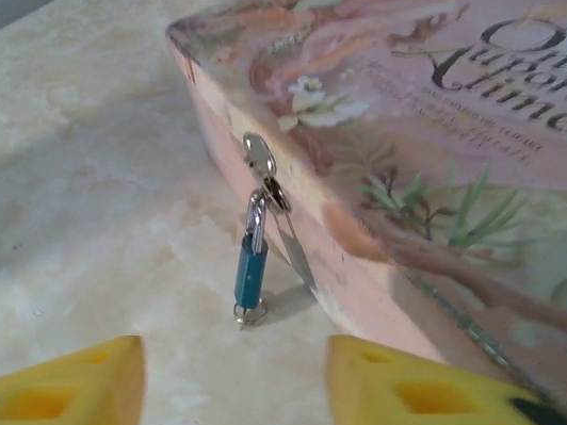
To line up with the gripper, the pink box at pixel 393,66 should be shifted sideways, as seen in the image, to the left.
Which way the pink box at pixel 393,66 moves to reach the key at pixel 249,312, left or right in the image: left.
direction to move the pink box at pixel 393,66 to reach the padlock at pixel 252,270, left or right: left
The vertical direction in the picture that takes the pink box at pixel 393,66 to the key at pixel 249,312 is down.
